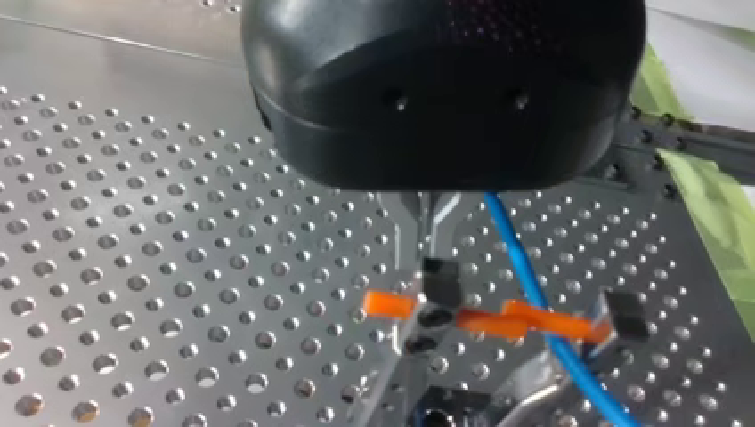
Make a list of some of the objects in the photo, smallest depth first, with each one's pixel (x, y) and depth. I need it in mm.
- green tape strip: [723, 217], 370 mm
- green tape strip: [654, 93], 467 mm
- white paper sheet: [711, 68], 526 mm

